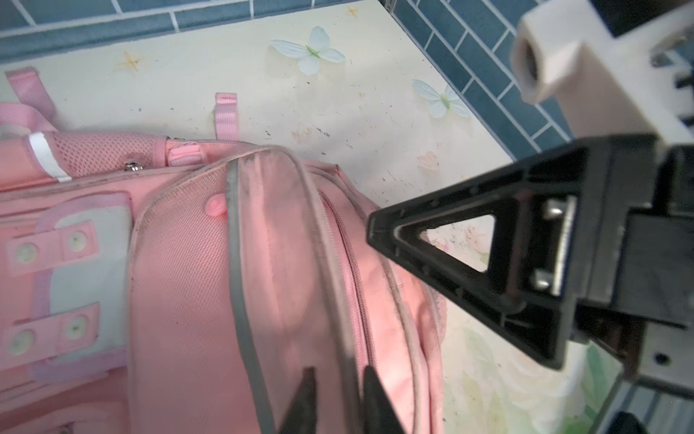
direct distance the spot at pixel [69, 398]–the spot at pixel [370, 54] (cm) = 54
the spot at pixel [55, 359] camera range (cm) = 15
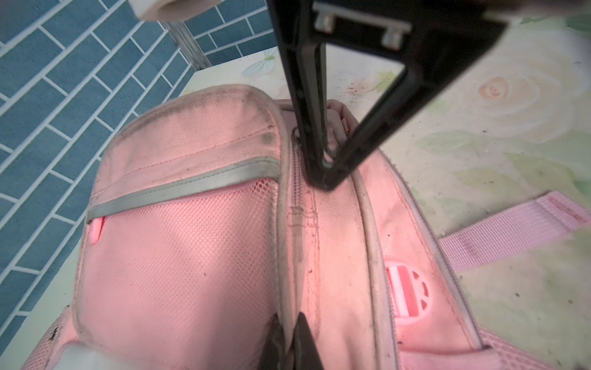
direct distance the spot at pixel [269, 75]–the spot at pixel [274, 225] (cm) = 38
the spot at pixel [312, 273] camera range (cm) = 10
